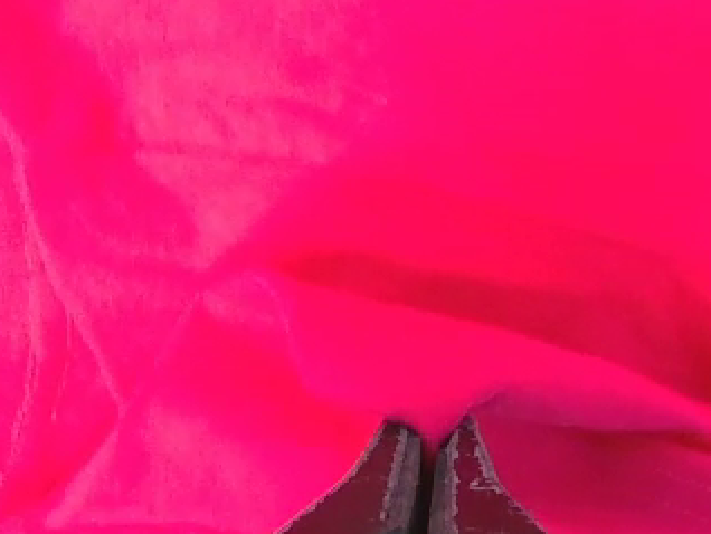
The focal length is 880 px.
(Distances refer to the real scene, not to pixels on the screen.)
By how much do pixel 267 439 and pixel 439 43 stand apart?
0.313 feet

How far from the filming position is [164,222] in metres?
0.21

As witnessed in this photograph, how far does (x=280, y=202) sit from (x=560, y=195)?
0.07m

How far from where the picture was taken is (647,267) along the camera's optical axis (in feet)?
0.69

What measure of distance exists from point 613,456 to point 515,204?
65mm

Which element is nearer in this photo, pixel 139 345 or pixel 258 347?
pixel 258 347

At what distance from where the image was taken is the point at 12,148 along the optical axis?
0.659 feet

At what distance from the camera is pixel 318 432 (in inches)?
6.55

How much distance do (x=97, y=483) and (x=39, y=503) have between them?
28 mm

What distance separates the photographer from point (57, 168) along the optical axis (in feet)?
0.67

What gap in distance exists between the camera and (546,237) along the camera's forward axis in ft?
0.69

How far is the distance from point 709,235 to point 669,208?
0.01m

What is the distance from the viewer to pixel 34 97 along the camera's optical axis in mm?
199

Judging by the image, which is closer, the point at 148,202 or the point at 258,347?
the point at 258,347

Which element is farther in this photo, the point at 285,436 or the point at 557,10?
the point at 557,10

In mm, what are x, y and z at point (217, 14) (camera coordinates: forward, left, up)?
(200, 29, 55)

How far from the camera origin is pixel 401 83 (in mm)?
202

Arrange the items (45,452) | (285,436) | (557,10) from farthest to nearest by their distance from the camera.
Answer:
(45,452)
(557,10)
(285,436)

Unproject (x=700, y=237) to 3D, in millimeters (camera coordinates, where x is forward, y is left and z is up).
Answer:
(209, -86, 7)

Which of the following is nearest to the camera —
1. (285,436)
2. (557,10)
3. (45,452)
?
(285,436)

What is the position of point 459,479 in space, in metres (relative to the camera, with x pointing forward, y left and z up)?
(0.106, -0.013, -0.026)

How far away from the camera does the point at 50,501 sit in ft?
0.73

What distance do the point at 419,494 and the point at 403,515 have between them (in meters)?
0.01
